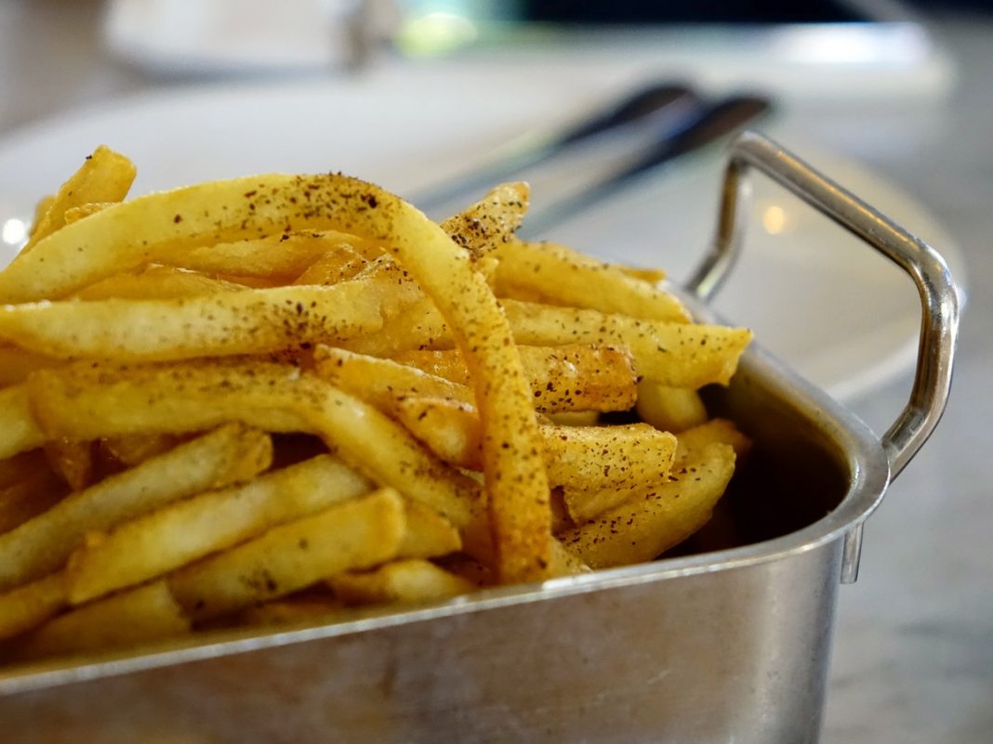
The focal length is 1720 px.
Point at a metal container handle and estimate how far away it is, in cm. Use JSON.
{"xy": [889, 247], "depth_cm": 27.6}
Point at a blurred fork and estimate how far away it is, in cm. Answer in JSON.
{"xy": [559, 142], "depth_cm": 53.1}
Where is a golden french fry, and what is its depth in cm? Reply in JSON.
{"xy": [259, 408], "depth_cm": 23.7}
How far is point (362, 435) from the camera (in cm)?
23.5
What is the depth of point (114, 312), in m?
0.236
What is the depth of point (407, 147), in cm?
57.0
